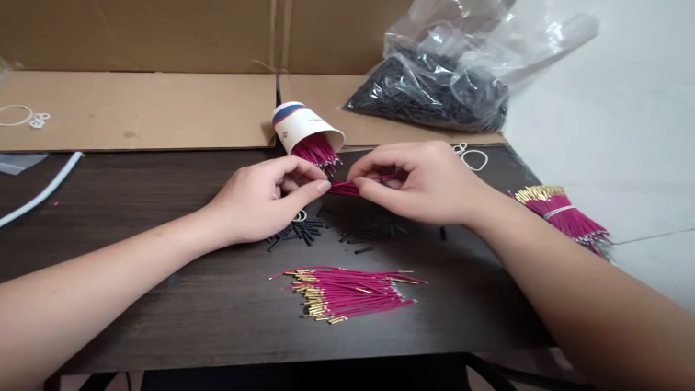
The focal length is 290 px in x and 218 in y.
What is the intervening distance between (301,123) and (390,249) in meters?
0.211

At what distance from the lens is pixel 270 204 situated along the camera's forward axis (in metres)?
0.260

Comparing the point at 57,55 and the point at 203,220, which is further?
the point at 57,55

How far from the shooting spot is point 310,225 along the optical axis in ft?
1.061

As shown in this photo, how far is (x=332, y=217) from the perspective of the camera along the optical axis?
0.338 meters

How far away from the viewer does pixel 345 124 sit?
0.432 meters

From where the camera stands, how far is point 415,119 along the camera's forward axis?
439 mm

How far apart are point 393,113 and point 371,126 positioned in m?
0.037

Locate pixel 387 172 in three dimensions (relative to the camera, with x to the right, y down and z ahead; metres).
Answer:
(0.041, -0.033, 0.334)

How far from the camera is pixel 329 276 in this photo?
28.6cm

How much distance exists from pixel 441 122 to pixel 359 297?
12.63 inches

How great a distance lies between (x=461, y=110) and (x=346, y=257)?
0.286 m

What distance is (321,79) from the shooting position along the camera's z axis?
0.497 metres

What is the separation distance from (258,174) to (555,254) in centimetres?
26.4

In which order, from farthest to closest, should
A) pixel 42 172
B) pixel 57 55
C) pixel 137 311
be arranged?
1. pixel 57 55
2. pixel 42 172
3. pixel 137 311

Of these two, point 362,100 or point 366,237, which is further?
point 362,100

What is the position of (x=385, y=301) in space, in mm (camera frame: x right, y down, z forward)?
(35, 134, 286)

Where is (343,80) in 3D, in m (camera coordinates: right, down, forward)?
(-0.011, -0.254, 0.507)

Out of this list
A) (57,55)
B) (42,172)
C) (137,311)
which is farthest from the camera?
(57,55)

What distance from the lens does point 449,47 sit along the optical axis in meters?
0.378

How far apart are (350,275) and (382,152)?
0.525 feet

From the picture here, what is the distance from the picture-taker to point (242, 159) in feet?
1.190

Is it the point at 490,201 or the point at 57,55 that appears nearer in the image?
the point at 490,201
